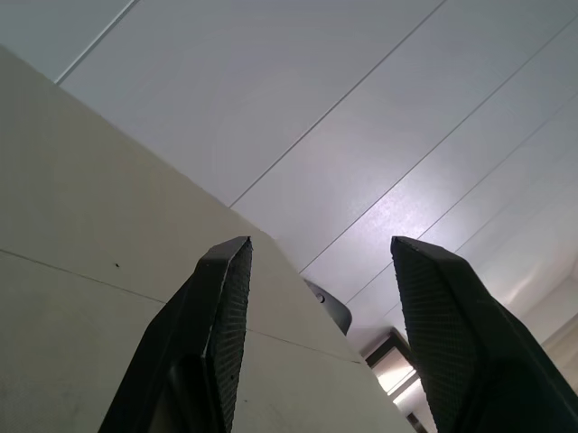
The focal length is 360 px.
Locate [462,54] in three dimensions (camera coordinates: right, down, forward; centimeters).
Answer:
(42.0, -39.9, 85.2)

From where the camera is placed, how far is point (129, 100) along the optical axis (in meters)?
0.550

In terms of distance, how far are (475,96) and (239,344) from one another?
107.9 centimetres

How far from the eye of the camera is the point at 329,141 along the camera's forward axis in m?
0.839

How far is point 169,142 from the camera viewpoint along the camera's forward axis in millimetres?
629

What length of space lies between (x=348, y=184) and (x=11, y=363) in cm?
86.8

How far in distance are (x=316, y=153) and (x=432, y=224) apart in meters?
0.552

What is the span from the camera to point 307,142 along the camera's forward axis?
0.810 metres

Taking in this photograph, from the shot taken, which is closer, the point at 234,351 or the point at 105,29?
the point at 234,351

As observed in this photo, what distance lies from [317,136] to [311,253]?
37.9cm

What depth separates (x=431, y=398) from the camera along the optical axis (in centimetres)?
7.8

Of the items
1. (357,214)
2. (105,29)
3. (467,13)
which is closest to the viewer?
(105,29)

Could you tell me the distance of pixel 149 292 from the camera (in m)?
0.264

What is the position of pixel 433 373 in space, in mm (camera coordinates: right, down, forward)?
(31, 34, 77)

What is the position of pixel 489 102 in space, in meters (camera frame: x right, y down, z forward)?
(0.541, -0.313, 0.948)

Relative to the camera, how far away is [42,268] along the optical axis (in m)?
0.195

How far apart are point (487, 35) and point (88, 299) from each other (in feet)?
3.301

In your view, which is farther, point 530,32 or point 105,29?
point 530,32

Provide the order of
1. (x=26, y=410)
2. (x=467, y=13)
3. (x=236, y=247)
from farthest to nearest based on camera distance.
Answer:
(x=467, y=13) > (x=26, y=410) > (x=236, y=247)

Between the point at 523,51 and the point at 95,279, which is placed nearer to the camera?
the point at 95,279

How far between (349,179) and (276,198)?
8.35 inches

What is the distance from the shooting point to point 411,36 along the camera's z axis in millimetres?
772

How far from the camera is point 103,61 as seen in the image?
0.503 metres
